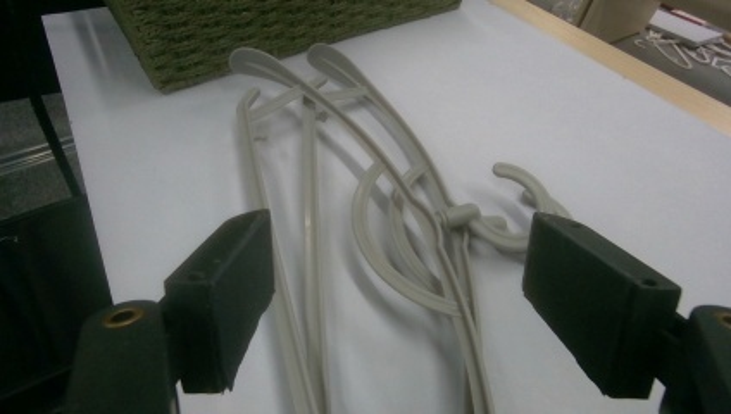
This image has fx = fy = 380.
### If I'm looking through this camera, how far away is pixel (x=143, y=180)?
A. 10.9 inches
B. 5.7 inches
A

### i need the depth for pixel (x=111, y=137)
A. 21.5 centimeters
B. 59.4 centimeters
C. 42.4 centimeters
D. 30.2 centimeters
D

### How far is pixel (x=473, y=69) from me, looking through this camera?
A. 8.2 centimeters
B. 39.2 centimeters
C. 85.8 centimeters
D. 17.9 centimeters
B

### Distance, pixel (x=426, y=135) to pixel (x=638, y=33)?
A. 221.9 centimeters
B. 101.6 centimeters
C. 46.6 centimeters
A

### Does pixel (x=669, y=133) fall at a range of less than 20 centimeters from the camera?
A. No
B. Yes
A

